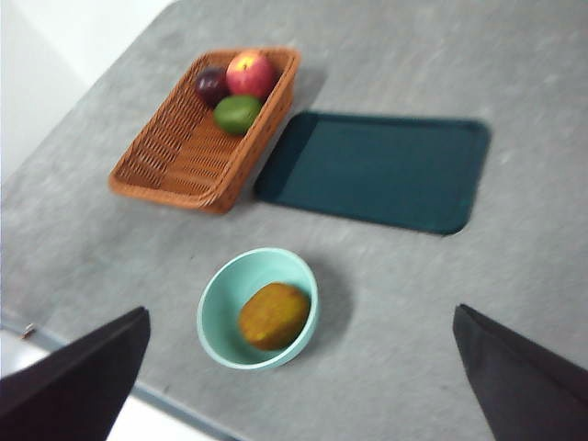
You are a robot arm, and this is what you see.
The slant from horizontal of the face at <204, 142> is 1 degree.
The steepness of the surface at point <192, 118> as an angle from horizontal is 70 degrees.
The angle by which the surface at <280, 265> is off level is 68 degrees.
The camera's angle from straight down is 39 degrees.
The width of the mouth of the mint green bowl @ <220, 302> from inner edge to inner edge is 11.3 cm.
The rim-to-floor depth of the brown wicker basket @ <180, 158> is 5.4 cm.
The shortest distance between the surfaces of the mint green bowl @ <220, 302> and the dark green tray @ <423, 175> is 8.9 cm.
